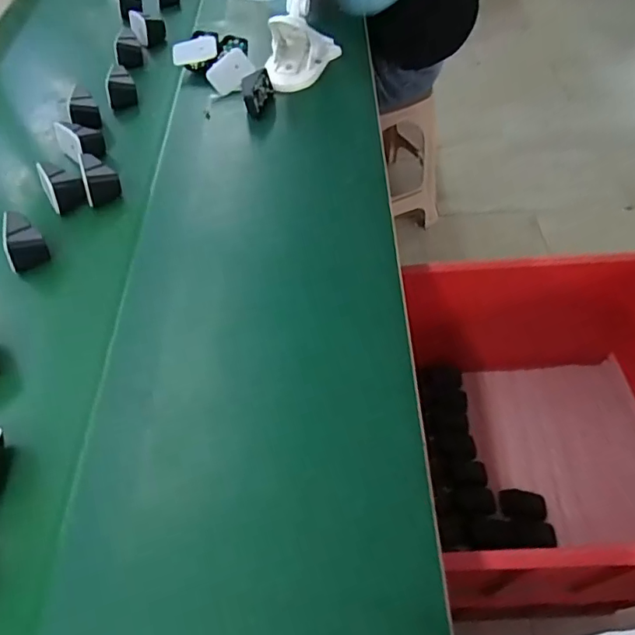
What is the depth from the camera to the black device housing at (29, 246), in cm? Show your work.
Edges: (12, 211), (33, 269)
Actual size parallel to the image plane ≈ 7.0 cm
Size in the image = √((33 − 12)² + (269 − 211)²) = 62 px
Focal length ≈ 510 px
Depth = focal length × actual size ÷ size in the image = 510 × 7.0 ÷ 62 = 57.6 cm
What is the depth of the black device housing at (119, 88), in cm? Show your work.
Edges: (115, 65), (126, 109)
Actual size parallel to the image plane ≈ 6.9 cm
Size in the image = √((126 − 115)² + (109 − 65)²) = 45 px
Depth = focal length × actual size ÷ size in the image = 510 × 6.9 ÷ 45 = 78.2 cm
